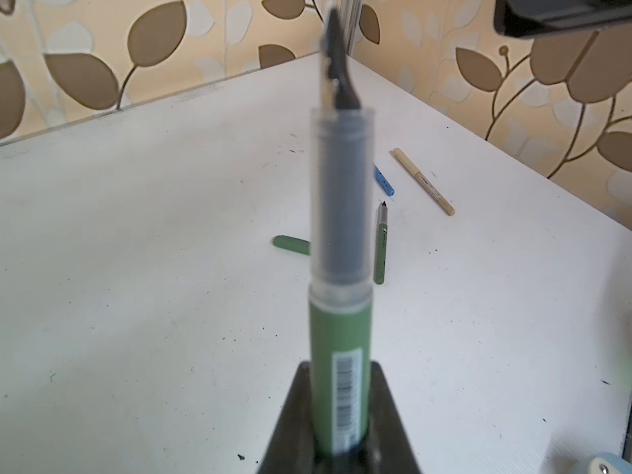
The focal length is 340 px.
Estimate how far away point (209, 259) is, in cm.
37.2
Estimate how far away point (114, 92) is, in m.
0.525
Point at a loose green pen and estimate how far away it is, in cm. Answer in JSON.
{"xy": [380, 249], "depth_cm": 41.3}
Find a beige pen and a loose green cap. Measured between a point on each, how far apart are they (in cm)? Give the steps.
Beige pen: pixel (423, 182), depth ≈ 51.2 cm
Loose green cap: pixel (291, 243), depth ≈ 39.6 cm
Offset in the image plane ≈ 19.5 cm
Depth offset = 51.2 − 39.6 = 11.6 cm
Total distance = √(offset in the image plane² + depth offset²) = √(19.5² + 11.6²) = 22.7 cm
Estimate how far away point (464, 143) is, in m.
0.618
